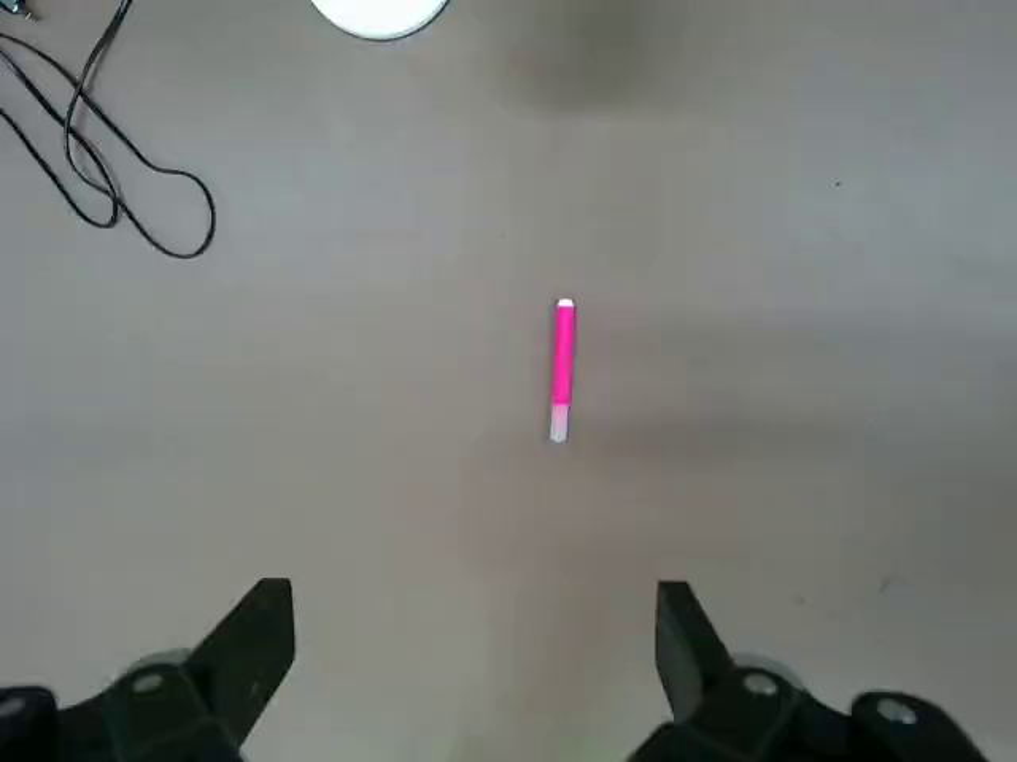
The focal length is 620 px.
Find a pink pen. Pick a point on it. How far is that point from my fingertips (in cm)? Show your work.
Where the fingertips would meet: pixel (478, 589), depth ≈ 15.6 cm
Pink pen: pixel (564, 367), depth ≈ 57.5 cm
Ahead = object depth − fingertip depth = 57.5 − 15.6 = 41.9 cm
Right of the fingertips ≈ 5.8 cm
Down from the fingertips ≈ -7.1 cm
Total distance = √(ahead² + right² + down²) = √(41.9² + 5.8² + (-7.1)²) = 42.9 cm
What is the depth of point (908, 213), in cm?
55.1
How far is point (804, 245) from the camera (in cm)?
55.7
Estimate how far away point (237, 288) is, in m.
0.57
